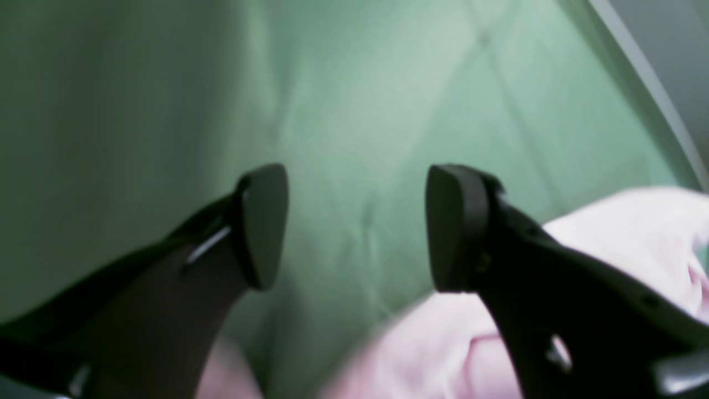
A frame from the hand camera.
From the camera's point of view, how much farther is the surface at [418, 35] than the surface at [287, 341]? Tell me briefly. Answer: It's 3.4 inches deeper.
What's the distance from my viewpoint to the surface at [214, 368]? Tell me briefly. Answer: Somewhere near 6.0 inches.
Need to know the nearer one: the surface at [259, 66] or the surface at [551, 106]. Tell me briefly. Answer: The surface at [259, 66] is nearer the lens.
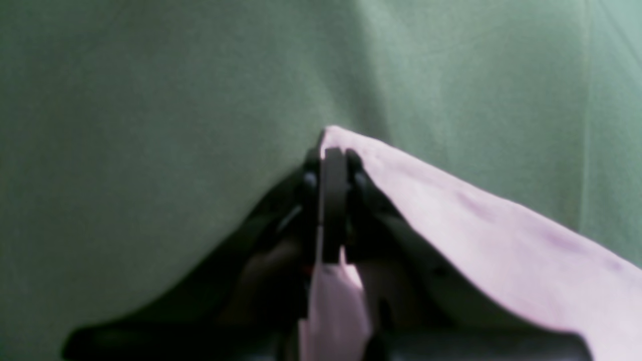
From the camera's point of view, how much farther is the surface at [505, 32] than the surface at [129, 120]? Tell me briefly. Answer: It's 2.4 inches deeper.
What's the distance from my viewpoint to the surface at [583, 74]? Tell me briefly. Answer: Somewhere near 6.5 inches.
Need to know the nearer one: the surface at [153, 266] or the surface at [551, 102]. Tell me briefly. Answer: The surface at [153, 266] is nearer the lens.
